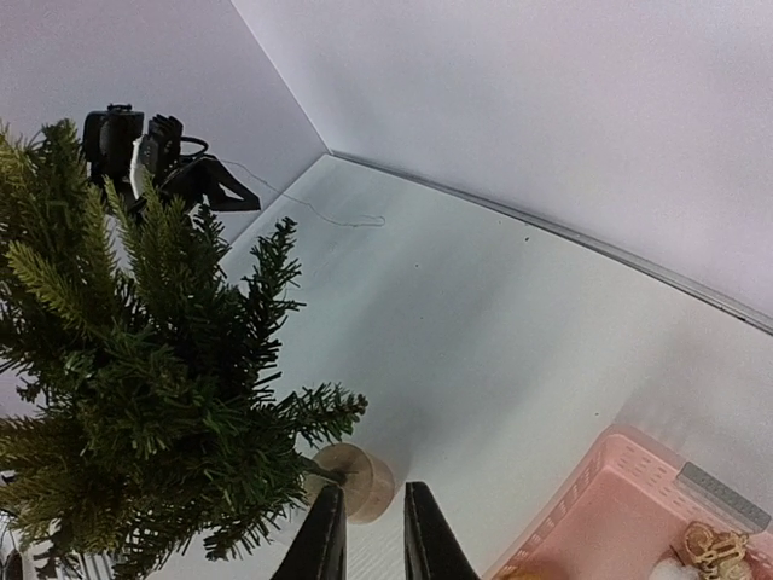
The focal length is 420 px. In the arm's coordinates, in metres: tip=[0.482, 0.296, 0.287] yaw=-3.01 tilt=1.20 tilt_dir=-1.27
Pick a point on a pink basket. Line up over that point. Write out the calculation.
Pink basket: at (619, 514)
Going straight down, the gripper lands at: (509, 550)
Gap right in the image: about 0.097 m
Gap up in the image: about 0.010 m
Image right, in the arm's axes = (cos(yaw), sin(yaw)) = (cos(-3.01), sin(-3.01)) = (-0.991, -0.131)
Image up, in the arm's axes = (-sin(yaw), cos(yaw)) = (0.131, -0.991)
Move = gap right * image right + gap up * image up = 0.097 * (-0.991, -0.131) + 0.010 * (0.131, -0.991) = (-0.095, -0.023) m
Goal = tip + move = (0.482, 0.296) + (-0.095, -0.023) = (0.387, 0.273) m
Distance to move = sqrt((-0.095)^2 + (-0.023)^2) = 0.098 m
Lined up before moving (within 0.02 m)? 0.098 >= 0.02, so no
